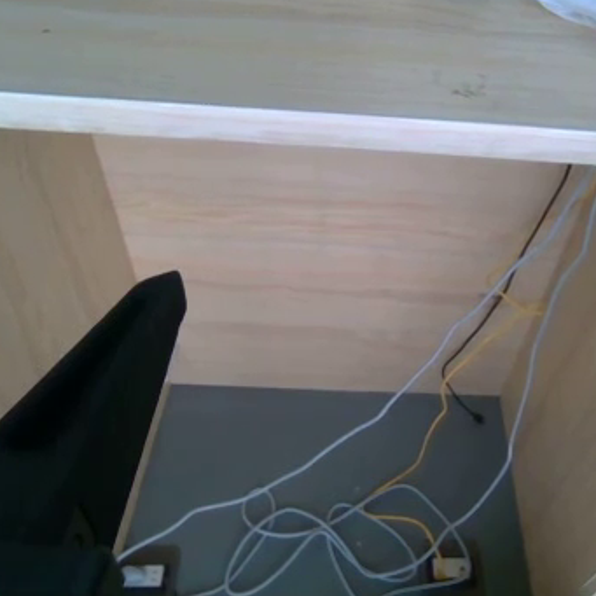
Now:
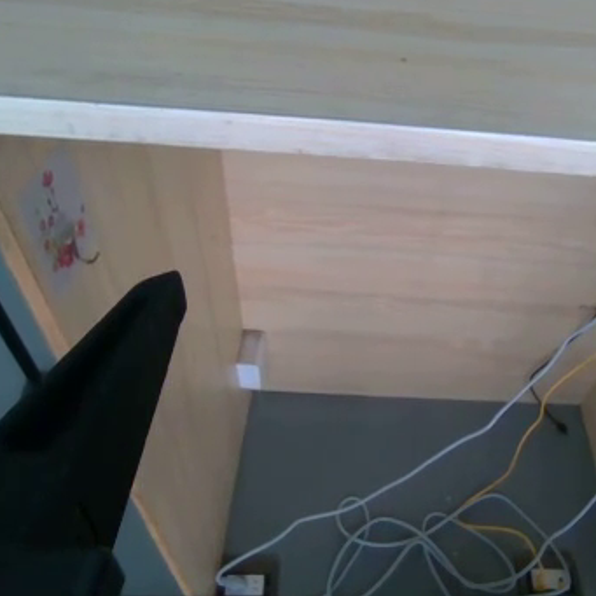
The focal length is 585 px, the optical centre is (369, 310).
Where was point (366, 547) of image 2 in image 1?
[268, 538]
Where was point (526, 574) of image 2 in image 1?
[426, 562]
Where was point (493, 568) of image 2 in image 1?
[394, 558]
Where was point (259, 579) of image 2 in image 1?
[158, 569]
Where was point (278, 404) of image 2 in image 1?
[189, 398]
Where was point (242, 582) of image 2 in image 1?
[140, 573]
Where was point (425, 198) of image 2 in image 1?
[302, 187]
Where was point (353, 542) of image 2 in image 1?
[256, 533]
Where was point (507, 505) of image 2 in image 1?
[416, 496]
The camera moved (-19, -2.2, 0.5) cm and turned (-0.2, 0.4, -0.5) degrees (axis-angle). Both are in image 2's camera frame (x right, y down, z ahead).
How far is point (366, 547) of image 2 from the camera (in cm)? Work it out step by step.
Same point in image 1: (268, 538)
Lens distortion: small
Without the rotation = (268, 538) rotated by (0.2, -0.4, 0.5) degrees = (262, 535)
Parallax in x = 262 − 366 = -104 px
Pixels from centre = 262 − 369 = -107 px
Depth = (focal length × move right − pixels from centre × move ahead) ÷ parallax = (585 × (-19) − (-107) × 0.5) ÷ (-104) = (-11115 − (-53.5)) ÷ (-104) = -11061.5 ÷ (-104) = 106.4 cm
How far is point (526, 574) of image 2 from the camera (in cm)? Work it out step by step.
Same point in image 1: (426, 562)
Lens distortion: small
Without the rotation = (426, 562) rotated by (0.2, -0.4, 0.5) degrees = (420, 560)
Parallax in x = 420 − 526 = -106 px
Pixels from centre = 420 − 369 = 51 px
Depth = (focal length × move right − pixels from centre × move ahead) ÷ parallax = (585 × (-19) − 51 × 0.5) ÷ (-106) = (-11115 − 25.5) ÷ (-106) = -11140.5 ÷ (-106) = 105.1 cm
